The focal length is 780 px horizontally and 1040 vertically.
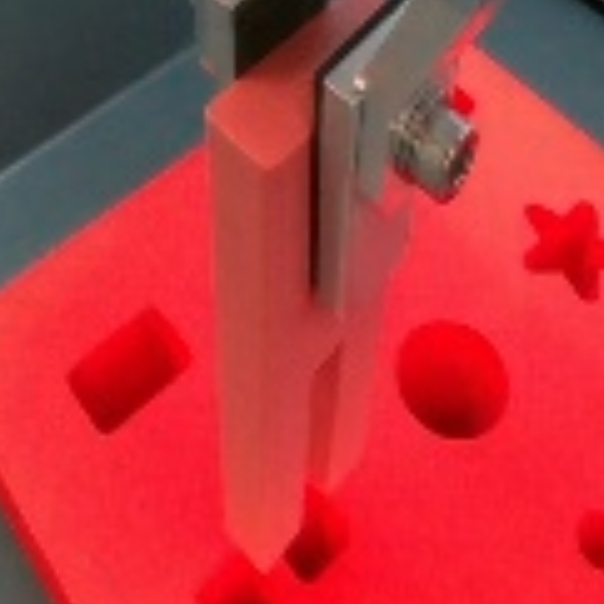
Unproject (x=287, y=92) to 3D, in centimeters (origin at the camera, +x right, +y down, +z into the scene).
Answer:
(-0.3, -2.5, 12.8)

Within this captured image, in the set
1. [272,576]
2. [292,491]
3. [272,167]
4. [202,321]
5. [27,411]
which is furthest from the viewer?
[202,321]

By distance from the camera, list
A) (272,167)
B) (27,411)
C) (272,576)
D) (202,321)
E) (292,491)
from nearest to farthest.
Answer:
1. (272,167)
2. (292,491)
3. (272,576)
4. (27,411)
5. (202,321)

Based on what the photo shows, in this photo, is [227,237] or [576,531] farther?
[576,531]

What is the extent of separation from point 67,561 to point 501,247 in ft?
0.541

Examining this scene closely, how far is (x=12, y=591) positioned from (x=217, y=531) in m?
0.088

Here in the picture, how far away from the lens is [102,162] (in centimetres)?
36.5

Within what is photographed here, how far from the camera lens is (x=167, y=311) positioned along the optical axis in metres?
0.255

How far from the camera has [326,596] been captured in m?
0.207

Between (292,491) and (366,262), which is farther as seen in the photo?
(292,491)

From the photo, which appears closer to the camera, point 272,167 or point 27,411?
point 272,167

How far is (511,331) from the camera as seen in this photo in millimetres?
257

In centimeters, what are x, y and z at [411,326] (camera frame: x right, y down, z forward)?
(3.5, 0.7, 25.6)

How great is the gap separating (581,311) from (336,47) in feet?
0.526

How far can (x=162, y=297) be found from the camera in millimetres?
258

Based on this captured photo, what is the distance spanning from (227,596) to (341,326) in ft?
0.279

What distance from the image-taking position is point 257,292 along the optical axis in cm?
13.7

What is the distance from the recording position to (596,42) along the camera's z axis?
0.431m

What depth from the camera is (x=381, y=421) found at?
236mm

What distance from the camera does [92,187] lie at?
1.169 ft

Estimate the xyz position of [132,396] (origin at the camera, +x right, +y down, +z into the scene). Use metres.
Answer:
(-0.059, 0.025, 0.268)

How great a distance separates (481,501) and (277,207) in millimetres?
125

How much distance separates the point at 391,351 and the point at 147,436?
0.080 m
